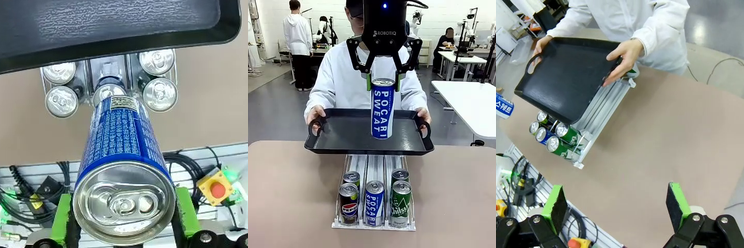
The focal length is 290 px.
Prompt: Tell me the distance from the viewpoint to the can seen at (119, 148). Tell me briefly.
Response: 15.1 centimetres.

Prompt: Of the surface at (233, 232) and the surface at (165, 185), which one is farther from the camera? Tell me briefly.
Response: the surface at (233, 232)

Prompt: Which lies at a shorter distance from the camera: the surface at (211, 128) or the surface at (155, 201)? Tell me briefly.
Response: I'd say the surface at (155, 201).

